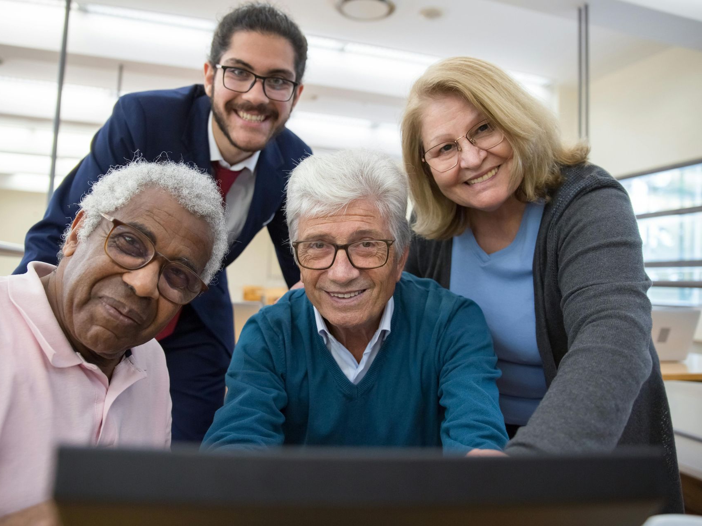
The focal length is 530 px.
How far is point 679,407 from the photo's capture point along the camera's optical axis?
163 inches

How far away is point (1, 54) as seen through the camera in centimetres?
548

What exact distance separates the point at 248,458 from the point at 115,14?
6.19 meters

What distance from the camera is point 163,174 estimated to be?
1.03 metres

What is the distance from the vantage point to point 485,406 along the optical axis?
1.06 meters

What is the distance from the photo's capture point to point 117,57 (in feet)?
18.1

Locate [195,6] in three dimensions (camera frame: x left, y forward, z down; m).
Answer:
(1.51, 5.14, -2.49)

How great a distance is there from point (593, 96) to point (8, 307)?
7.71 metres

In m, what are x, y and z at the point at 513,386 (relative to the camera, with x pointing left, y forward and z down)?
(-0.42, 1.37, 0.32)

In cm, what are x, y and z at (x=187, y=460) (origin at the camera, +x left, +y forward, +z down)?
(10, 31, 11)

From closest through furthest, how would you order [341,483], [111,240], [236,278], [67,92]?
[341,483]
[111,240]
[67,92]
[236,278]

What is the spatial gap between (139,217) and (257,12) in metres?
1.03

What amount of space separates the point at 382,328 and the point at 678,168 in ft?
20.2

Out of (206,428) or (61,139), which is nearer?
(206,428)

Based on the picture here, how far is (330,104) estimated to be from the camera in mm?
6963

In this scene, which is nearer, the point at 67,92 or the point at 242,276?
the point at 67,92

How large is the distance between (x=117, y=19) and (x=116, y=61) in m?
0.42

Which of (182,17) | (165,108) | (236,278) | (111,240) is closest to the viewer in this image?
(111,240)

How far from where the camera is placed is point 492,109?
1274 mm

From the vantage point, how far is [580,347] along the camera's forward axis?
0.89 metres

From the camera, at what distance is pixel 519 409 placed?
4.40 ft

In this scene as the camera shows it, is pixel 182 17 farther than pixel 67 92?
No

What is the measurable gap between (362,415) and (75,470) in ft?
3.10
